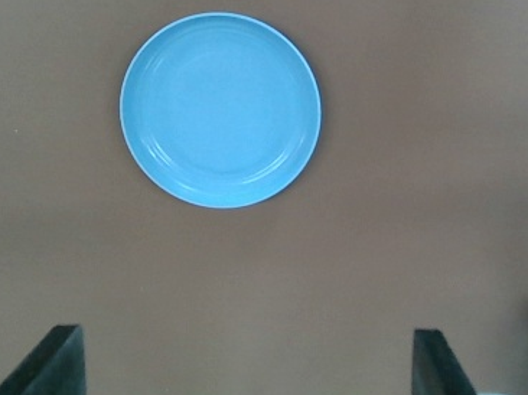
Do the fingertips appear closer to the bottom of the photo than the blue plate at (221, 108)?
yep

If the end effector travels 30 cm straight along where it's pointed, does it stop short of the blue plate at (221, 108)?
yep

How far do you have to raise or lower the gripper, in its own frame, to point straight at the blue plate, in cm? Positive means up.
4.3

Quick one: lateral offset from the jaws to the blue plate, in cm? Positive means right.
-5.5

